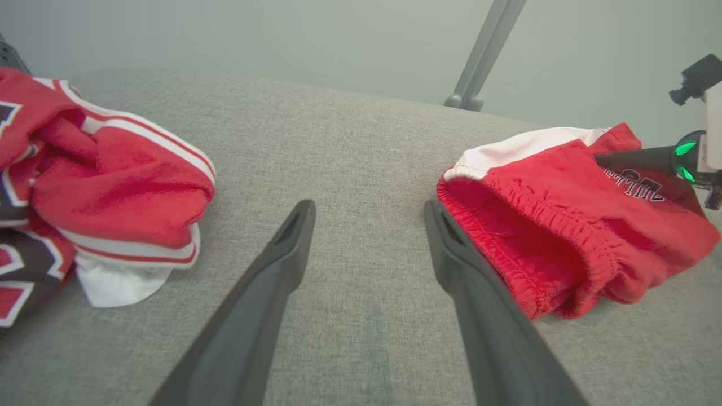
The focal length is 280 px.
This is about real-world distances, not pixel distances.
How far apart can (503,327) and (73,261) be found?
18.8 centimetres

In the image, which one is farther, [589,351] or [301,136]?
[301,136]

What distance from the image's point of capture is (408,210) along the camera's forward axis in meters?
0.194

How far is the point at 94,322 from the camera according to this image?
4.68 inches

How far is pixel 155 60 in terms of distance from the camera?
0.496 metres

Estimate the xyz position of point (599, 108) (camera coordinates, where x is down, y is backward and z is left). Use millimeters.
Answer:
(-229, -705, -627)

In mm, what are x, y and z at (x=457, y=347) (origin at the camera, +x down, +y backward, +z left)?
(79, -141, -50)

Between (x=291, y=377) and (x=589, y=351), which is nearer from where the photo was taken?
(x=291, y=377)

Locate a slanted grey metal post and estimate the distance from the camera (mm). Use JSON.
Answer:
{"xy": [484, 53], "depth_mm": 578}

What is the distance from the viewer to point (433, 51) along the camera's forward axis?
1.818 ft

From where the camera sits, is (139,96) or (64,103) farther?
(139,96)

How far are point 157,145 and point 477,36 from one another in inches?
23.84

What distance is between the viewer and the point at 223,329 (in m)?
0.061

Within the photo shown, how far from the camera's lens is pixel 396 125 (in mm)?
263

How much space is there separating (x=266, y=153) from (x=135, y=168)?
3.75 inches

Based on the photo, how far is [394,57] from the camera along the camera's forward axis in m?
0.555

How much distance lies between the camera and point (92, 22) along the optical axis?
436 millimetres

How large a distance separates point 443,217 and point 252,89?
0.778ft
